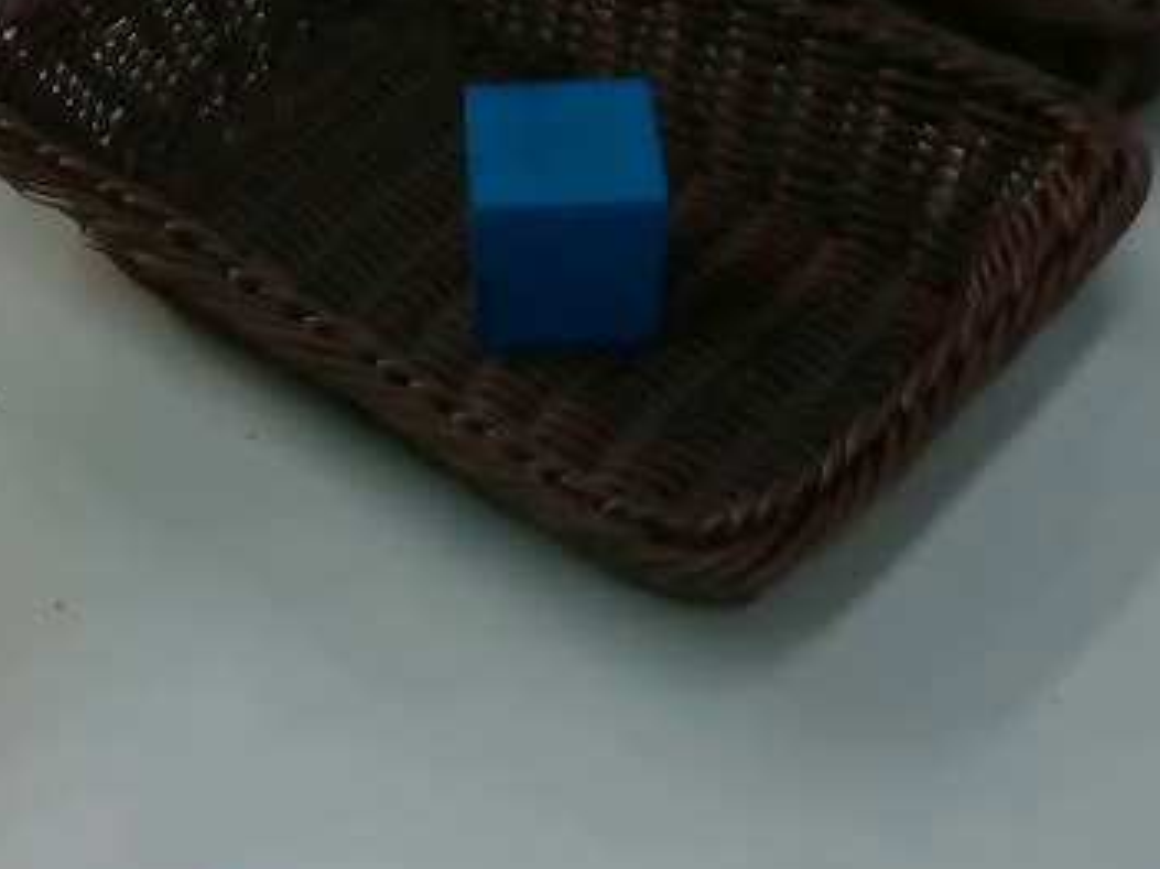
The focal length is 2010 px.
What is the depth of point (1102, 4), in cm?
53.3
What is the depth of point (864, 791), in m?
0.455
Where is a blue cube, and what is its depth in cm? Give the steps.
Pixel: (570, 176)
Edges: (563, 85), (573, 346)
Apparent size = √((573 - 563)² + (346 - 85)²) = 261 px
Physical size ≈ 6.8 cm
Depth = focal length · physical size / apparent size = 2010 · 6.8 / 261 = 52.4 cm
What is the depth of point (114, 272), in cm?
58.5
